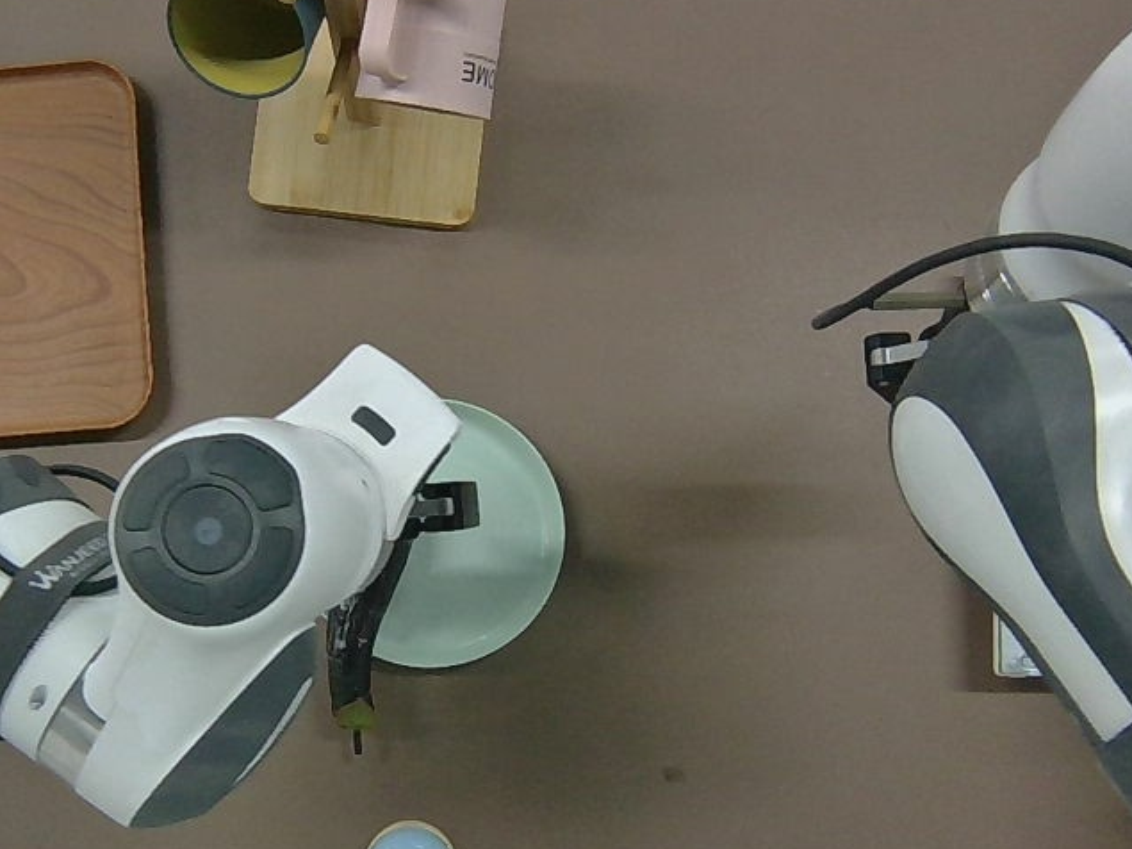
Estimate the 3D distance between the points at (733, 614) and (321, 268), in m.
0.38
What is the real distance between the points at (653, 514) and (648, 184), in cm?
23.8
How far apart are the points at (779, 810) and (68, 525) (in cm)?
54.9
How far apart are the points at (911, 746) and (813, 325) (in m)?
0.30
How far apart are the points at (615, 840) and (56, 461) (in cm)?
46.8
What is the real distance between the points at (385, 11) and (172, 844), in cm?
55.2
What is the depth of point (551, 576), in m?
0.84
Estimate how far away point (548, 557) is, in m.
0.84
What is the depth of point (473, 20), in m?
0.69
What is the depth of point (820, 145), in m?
0.88
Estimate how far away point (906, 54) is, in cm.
88.3
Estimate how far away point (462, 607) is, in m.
0.84
